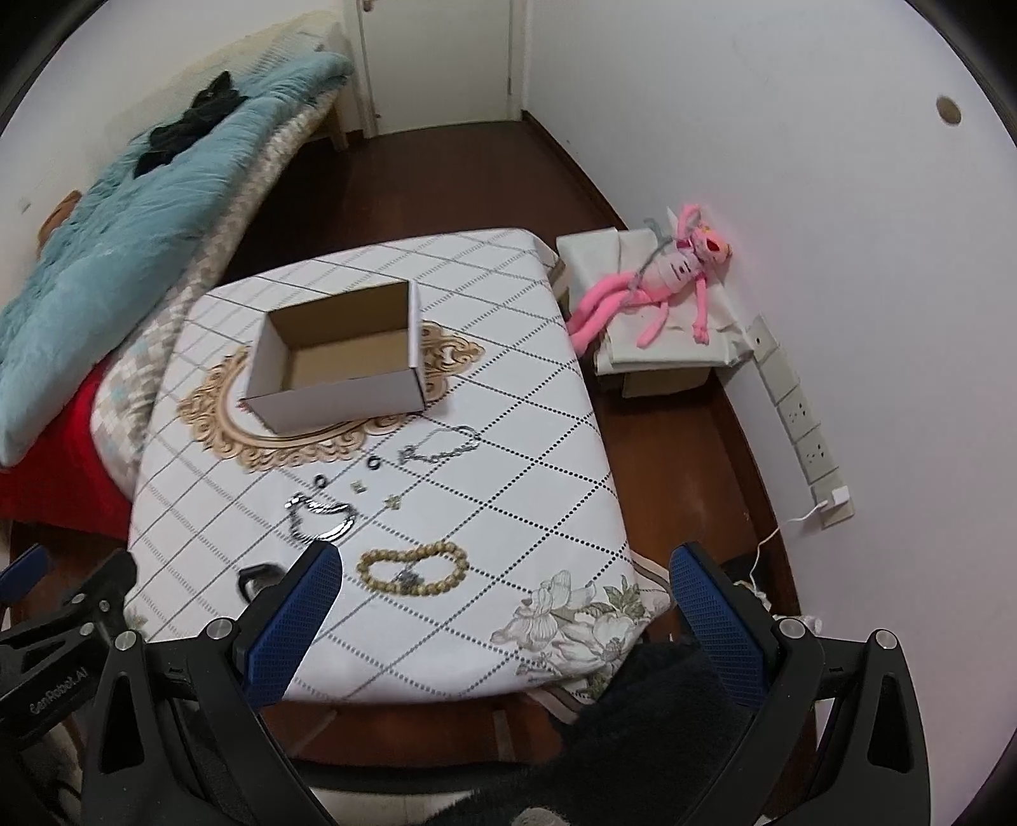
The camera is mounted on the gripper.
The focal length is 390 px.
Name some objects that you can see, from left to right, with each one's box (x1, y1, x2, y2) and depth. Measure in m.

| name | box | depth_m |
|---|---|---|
| black ring | [238, 564, 285, 604] | 0.303 |
| white cardboard box | [243, 281, 425, 434] | 0.417 |
| silver chain bracelet | [285, 492, 357, 543] | 0.341 |
| gold bead bracelet | [357, 540, 469, 596] | 0.314 |
| pink plush toy | [566, 205, 732, 355] | 0.710 |

